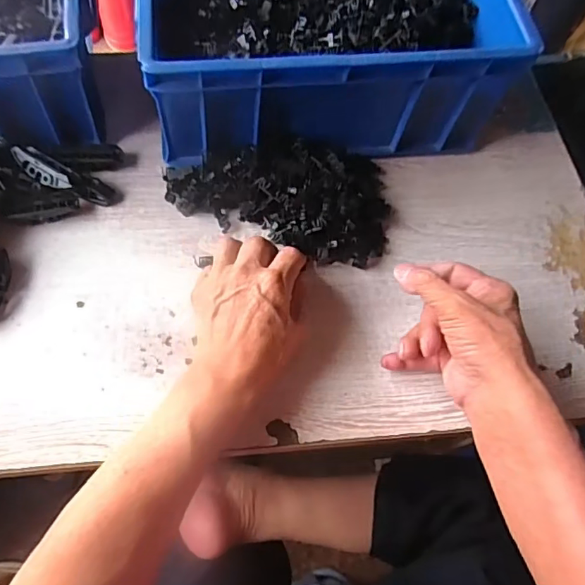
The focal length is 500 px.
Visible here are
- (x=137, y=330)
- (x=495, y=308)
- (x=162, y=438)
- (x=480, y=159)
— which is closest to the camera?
(x=162, y=438)

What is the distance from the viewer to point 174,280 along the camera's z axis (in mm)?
456

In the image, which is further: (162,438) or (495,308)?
(495,308)

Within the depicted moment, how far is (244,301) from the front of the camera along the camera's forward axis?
0.383 m

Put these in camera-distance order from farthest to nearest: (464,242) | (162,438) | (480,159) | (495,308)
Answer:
1. (480,159)
2. (464,242)
3. (495,308)
4. (162,438)

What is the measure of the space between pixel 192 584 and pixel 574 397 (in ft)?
1.351

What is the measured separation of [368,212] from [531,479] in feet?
0.864

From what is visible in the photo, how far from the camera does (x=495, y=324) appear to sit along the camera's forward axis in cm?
36.2

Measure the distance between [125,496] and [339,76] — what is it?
1.207 ft

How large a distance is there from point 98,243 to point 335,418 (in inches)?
10.58

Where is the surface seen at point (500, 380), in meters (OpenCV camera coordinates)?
(0.138, 0.060, 0.347)

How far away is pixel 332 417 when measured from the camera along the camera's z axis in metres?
0.411

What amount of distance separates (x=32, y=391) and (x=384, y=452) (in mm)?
401

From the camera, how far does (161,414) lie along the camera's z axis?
358mm

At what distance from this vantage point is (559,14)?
1415 mm

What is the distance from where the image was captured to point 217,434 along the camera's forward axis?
355 millimetres

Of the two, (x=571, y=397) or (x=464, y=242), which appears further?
(x=464, y=242)

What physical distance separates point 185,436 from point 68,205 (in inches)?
10.18

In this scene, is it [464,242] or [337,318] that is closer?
[337,318]

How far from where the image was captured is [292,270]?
401mm

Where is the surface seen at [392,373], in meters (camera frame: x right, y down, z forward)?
(0.085, 0.071, 0.437)

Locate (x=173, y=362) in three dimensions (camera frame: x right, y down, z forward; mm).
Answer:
(-103, 61, 421)

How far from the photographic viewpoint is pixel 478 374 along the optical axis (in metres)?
0.358
